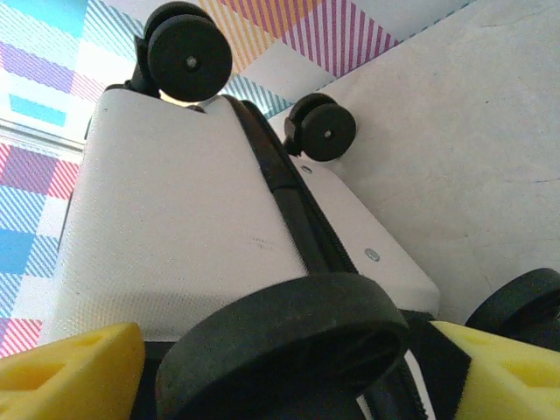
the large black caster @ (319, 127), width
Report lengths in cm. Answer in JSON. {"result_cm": 6.8}
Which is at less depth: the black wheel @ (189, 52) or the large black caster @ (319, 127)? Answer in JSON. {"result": "black wheel"}
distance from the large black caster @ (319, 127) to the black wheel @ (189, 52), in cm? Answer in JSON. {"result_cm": 13.9}
